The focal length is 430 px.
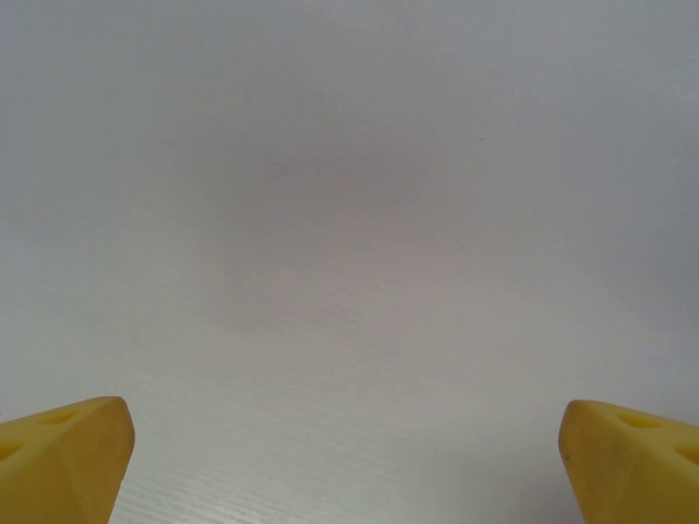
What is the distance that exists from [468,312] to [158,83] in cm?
18.5

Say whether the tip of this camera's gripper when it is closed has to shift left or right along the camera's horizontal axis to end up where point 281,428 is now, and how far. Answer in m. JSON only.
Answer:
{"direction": "left", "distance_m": 0.031}

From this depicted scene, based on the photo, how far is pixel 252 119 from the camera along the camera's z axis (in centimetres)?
20.2

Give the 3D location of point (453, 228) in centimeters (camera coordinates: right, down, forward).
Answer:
(5.6, -1.7, 22.3)

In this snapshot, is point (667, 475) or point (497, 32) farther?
point (497, 32)

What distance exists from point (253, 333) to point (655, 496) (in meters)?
0.157

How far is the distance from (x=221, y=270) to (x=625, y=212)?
0.232 meters

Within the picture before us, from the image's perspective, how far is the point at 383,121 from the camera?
21.9 centimetres

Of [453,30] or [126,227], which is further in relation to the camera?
[453,30]

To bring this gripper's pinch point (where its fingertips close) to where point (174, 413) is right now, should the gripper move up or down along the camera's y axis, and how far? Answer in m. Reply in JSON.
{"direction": "down", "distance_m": 0.031}

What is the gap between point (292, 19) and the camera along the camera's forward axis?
0.211m

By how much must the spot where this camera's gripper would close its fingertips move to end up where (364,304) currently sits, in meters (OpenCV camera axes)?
(0.007, -0.014, 0.115)

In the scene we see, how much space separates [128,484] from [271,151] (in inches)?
6.22

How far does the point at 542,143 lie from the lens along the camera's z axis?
0.793 ft

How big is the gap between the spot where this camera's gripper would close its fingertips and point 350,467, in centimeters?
12.4

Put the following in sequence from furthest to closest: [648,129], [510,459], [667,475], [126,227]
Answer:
[648,129] > [510,459] > [126,227] > [667,475]

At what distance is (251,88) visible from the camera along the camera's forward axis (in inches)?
8.00

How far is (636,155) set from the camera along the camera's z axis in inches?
10.16

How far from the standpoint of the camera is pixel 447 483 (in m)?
0.211

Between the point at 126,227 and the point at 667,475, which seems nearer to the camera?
the point at 667,475

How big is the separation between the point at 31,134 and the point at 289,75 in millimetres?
116

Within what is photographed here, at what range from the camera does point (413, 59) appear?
0.226 m

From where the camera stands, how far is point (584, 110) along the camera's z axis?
0.251m

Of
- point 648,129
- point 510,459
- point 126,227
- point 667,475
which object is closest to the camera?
point 667,475

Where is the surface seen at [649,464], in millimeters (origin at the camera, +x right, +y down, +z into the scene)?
(49, 32, 68)

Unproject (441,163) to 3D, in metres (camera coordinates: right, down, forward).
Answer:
(0.050, -0.052, 0.225)
